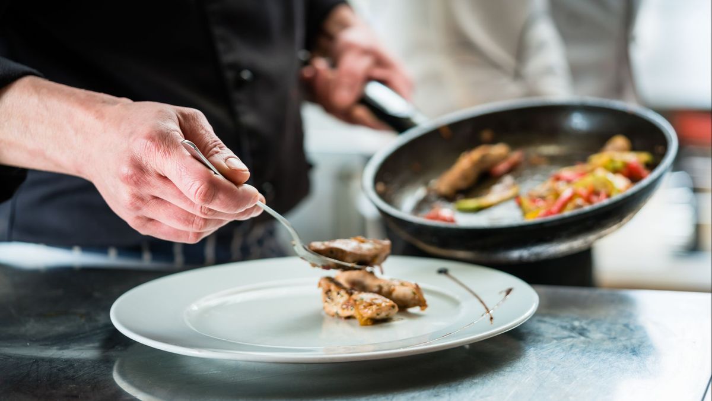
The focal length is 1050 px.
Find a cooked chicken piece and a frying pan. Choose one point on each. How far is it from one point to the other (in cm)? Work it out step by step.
Cooked chicken piece: at (384, 288), depth ≈ 73.3 cm
Frying pan: at (524, 133), depth ≈ 102.9 cm
Difference across the image ≈ 19.2 cm
Depth difference = 102.9 - 73.3 = 29.6 cm
Straight-line distance = sqrt(difference across the image^2 + depth difference^2) = sqrt(19.2^2 + 29.6^2) = 35.3 cm
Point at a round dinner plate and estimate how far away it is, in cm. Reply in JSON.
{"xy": [299, 316], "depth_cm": 72.2}
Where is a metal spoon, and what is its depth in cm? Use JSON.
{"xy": [285, 222], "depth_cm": 71.5}
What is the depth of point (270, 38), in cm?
100.5
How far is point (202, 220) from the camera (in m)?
0.678
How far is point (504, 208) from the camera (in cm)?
91.3
